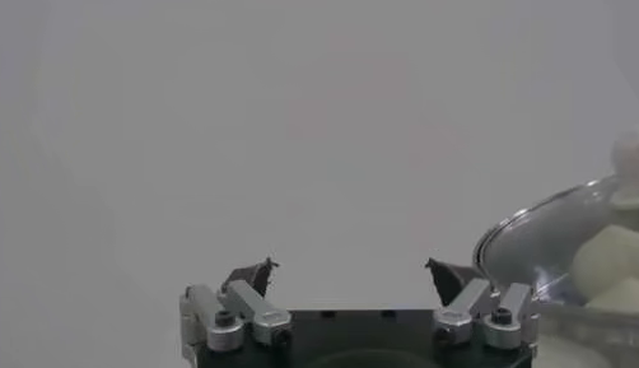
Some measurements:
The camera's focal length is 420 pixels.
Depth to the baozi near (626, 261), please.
32.5 centimeters.
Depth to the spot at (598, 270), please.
33.7 centimeters.
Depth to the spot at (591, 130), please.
60.4 centimeters.
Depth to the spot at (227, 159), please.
54.8 centimeters.
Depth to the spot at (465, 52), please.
57.0 centimeters.
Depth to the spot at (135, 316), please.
55.6 centimeters.
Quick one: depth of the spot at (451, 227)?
58.9 centimeters.
